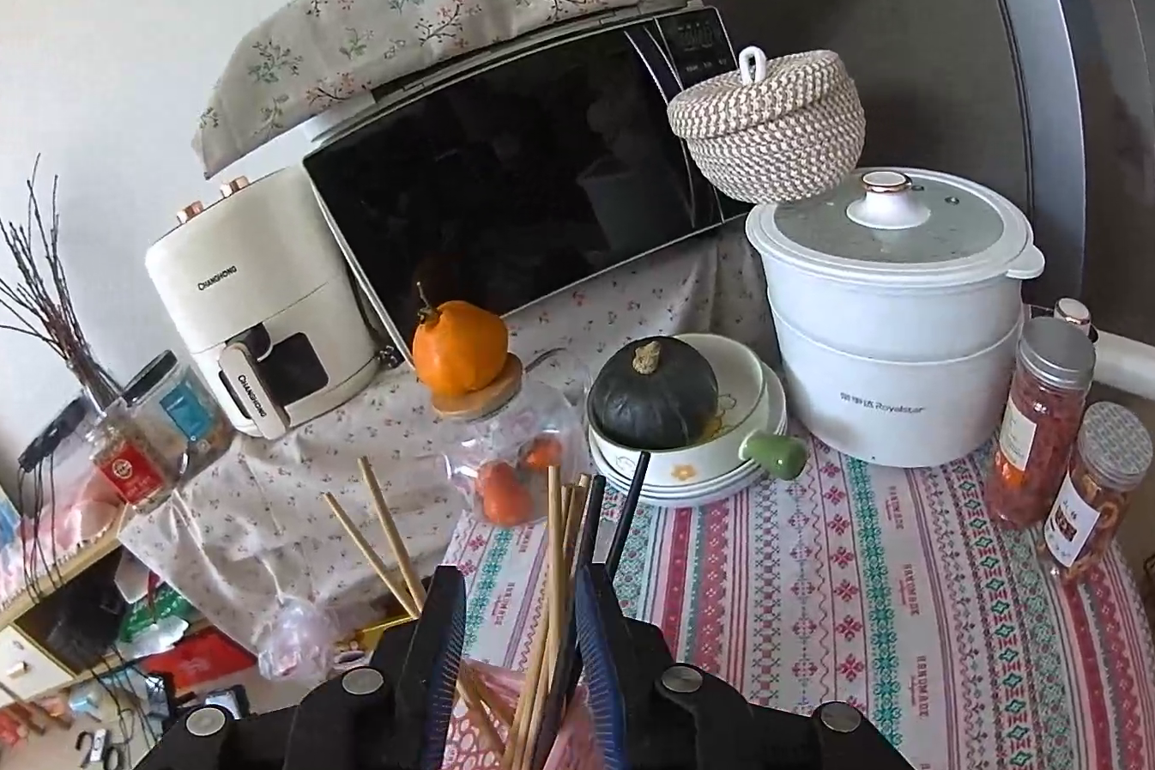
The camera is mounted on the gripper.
[request] For the white cooker at column 894, row 274 to reach the location of the woven basket at column 775, row 130, what distances along the camera's left/right, up/down and forward/back are needed? A rough figure will do.
[reply] 4 cm left; 13 cm up; 6 cm forward
[request] Using the white cooker as the anchor, say whether the dark green squash is right or left of it in the image.
[reply] left
[request] Can you tell me if the dark green squash is narrow enough for a gripper that opens to 5.5 cm? True or false?
[reply] false
